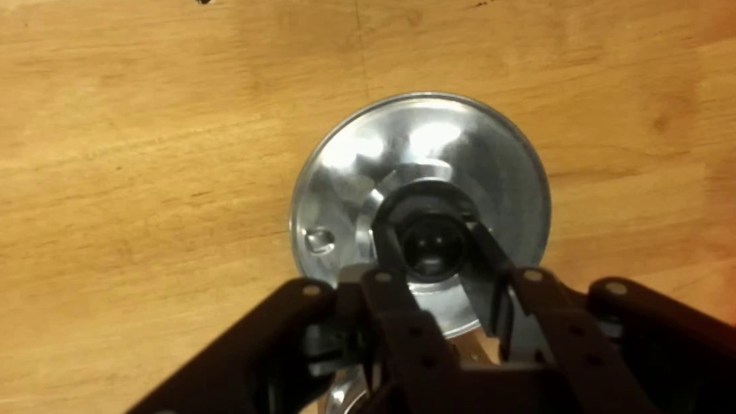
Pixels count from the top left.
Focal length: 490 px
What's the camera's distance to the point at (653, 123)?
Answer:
0.315 m.
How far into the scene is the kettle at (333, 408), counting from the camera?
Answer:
0.279 m.
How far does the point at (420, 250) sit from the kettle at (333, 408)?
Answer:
0.160 m.
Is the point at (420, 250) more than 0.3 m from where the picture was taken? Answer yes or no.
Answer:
No.
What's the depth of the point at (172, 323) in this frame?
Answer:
0.317 m.
